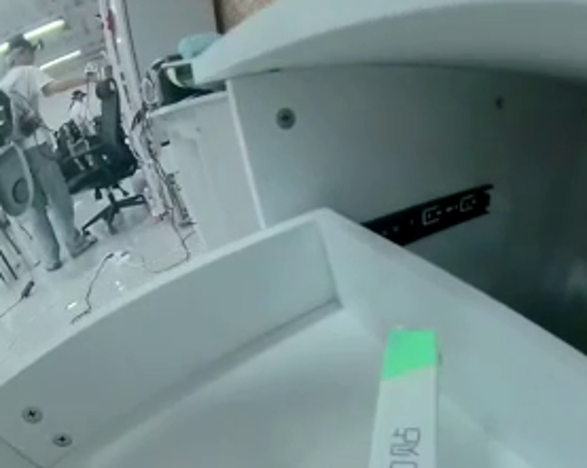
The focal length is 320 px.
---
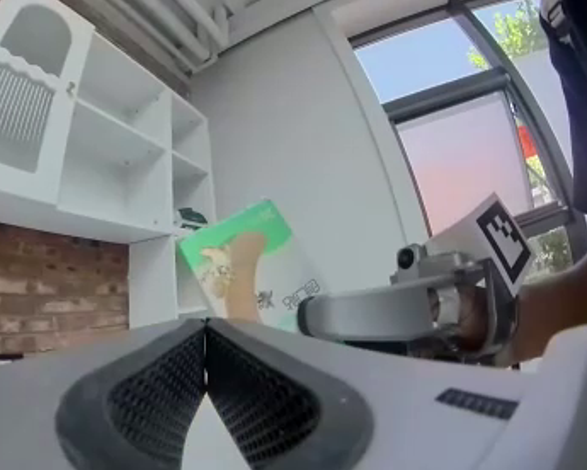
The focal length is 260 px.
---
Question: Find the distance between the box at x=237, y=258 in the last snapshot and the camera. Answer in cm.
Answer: 16 centimetres

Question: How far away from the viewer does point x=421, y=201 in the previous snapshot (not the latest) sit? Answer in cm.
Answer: 33 centimetres

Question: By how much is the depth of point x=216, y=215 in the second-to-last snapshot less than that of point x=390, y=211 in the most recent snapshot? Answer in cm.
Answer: 36 centimetres

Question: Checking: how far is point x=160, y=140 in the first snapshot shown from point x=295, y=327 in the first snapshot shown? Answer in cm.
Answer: 152 centimetres

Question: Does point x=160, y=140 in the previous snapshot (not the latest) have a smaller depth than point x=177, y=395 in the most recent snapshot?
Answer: nope

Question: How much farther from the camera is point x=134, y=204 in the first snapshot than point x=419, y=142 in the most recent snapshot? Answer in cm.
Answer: 163 centimetres

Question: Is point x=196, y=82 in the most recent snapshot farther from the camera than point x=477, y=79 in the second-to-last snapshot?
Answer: yep

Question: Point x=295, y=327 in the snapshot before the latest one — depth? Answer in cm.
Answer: 26 centimetres

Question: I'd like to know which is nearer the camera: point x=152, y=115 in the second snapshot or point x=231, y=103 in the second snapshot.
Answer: point x=152, y=115 in the second snapshot

